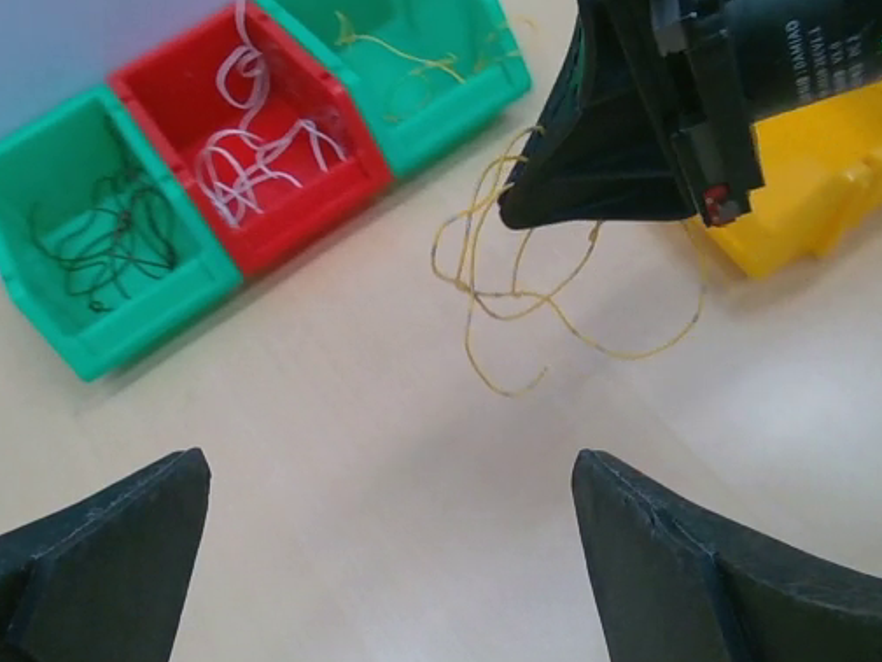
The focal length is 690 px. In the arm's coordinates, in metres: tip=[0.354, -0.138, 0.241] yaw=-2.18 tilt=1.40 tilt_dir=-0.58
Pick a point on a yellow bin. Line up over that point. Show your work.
Yellow bin: pixel (809, 154)
Where the gripper would land: (491, 635)
Error right in the picture: about 0.226 m
Error up in the picture: about 0.284 m
Picture right, in the arm's axes = (cos(yaw), sin(yaw)) = (cos(-2.18), sin(-2.18)) = (-0.572, -0.820)
Picture up, in the arm's axes = (-sin(yaw), cos(yaw)) = (0.820, -0.572)
Move = error right * picture right + error up * picture up = 0.226 * (-0.572, -0.820) + 0.284 * (0.820, -0.572) = (0.104, -0.348) m
Goal = tip + move = (0.354, -0.138) + (0.104, -0.348) = (0.458, -0.486) m
Length of the move = sqrt(0.104^2 + (-0.348)^2) = 0.363 m
Lined up already (within 0.02 m)? 0.363 >= 0.02, so no
